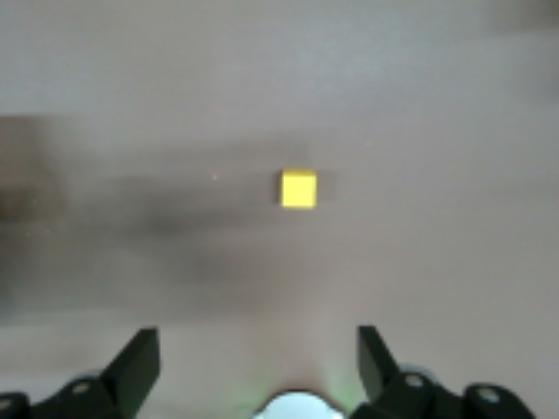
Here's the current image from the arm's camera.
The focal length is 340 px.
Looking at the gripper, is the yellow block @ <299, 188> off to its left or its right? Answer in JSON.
{"answer": "right"}
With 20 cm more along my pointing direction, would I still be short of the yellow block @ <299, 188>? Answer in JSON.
{"answer": true}
